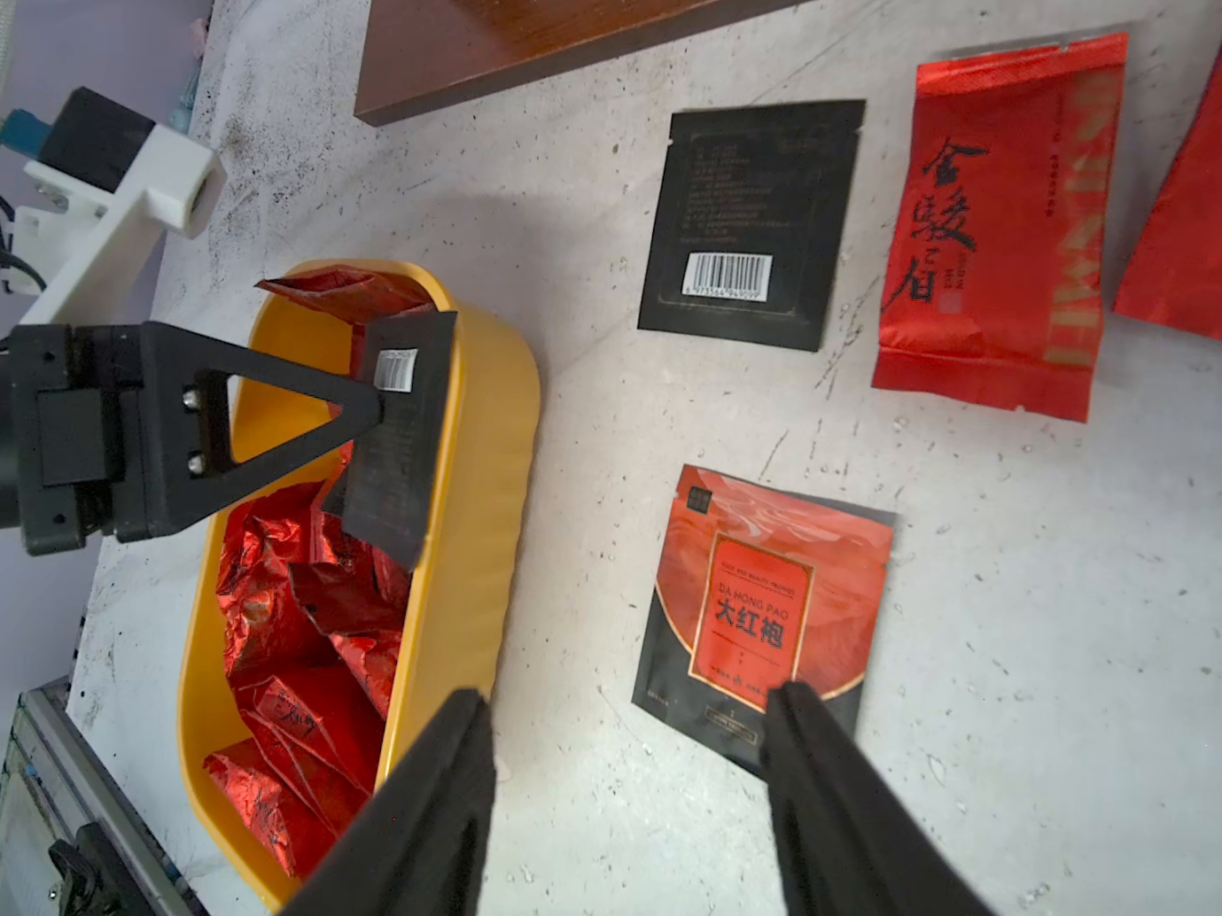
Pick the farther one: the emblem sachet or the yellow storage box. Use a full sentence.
Between the yellow storage box and the emblem sachet, the one that lies farther from the camera is the yellow storage box.

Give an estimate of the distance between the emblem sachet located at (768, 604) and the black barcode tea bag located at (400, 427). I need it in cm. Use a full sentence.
Taking depth into account, the emblem sachet and the black barcode tea bag are 15.1cm apart.

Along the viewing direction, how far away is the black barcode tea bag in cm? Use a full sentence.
In this image, the depth of the black barcode tea bag is roughly 23.4cm.

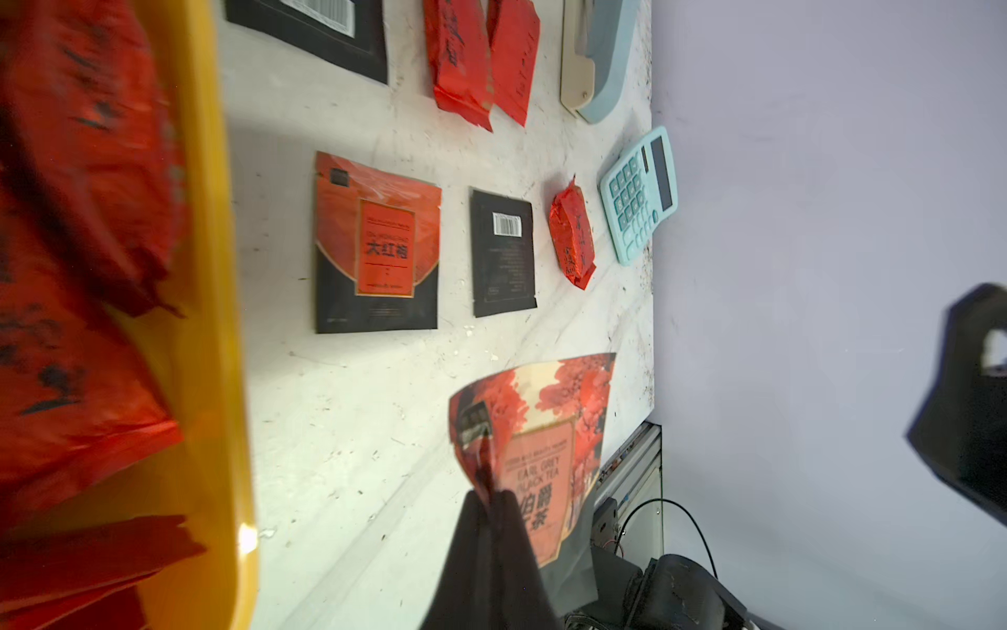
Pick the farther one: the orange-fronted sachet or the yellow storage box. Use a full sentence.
Between the yellow storage box and the orange-fronted sachet, the one that lies farther from the camera is the orange-fronted sachet.

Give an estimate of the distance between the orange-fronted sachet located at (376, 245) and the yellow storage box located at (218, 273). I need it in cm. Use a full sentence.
Taking depth into account, the orange-fronted sachet and the yellow storage box are 10.9cm apart.

